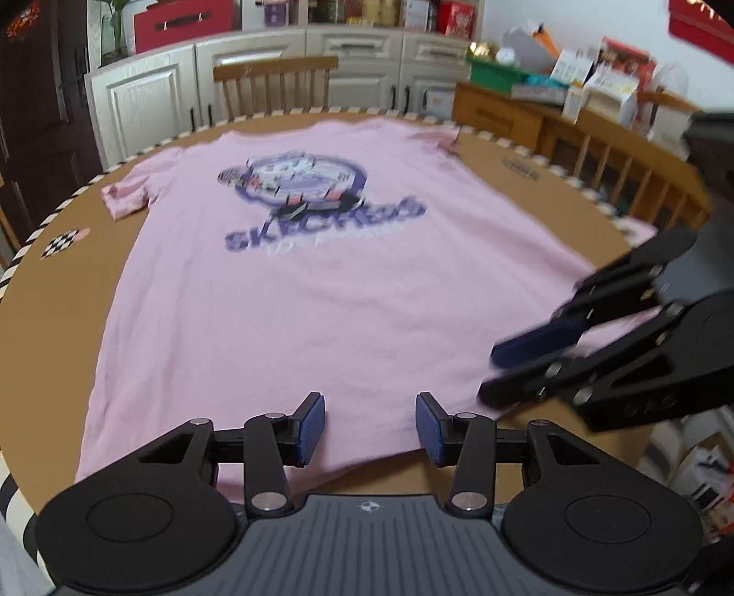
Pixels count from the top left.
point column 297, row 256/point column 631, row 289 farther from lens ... point column 297, row 256
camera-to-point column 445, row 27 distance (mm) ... 1163
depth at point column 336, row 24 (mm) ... 1024
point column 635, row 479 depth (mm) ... 54
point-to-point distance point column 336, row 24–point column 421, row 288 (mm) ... 1393
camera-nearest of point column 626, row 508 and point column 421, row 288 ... point column 626, row 508
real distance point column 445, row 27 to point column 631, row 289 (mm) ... 1673
